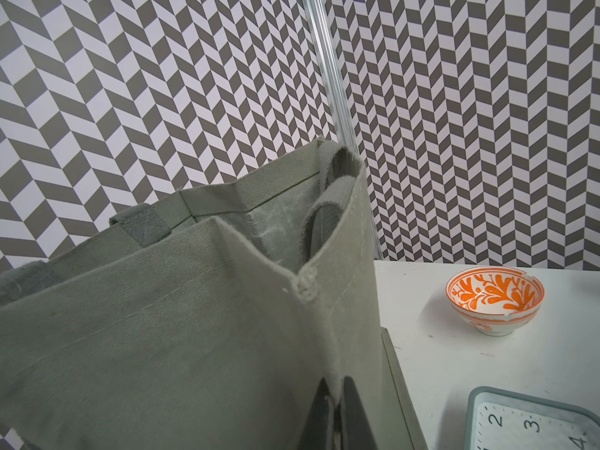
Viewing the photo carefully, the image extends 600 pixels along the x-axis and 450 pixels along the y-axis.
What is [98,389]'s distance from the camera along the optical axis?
5.45 inches

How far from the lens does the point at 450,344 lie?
1.073 ft

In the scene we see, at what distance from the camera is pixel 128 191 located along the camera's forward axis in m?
0.358

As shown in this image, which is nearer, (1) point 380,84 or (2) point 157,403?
(2) point 157,403

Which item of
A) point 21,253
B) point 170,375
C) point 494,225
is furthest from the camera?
point 494,225

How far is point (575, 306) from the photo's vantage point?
0.311 metres

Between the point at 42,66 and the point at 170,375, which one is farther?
the point at 42,66

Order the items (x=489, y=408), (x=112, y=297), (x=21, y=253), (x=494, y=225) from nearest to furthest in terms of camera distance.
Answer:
(x=112, y=297) < (x=489, y=408) < (x=21, y=253) < (x=494, y=225)

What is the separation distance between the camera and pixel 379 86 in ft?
1.855

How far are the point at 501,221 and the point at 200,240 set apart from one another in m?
0.597

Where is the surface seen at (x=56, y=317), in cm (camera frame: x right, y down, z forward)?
(-11.3, 4.1, 12.3)

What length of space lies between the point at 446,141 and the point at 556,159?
0.179 m

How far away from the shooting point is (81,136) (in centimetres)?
32.5

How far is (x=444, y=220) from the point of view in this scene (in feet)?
1.902

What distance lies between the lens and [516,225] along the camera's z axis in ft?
1.595

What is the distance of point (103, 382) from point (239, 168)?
0.377m

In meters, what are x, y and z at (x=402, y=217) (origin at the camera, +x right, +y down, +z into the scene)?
(0.271, -0.018, 0.651)

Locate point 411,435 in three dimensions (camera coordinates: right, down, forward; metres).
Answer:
(0.110, 0.195, 0.239)

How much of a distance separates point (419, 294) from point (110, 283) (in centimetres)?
44.1

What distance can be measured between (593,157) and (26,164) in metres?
0.781

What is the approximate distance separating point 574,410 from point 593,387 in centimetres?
6.3

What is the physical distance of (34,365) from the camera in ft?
0.406
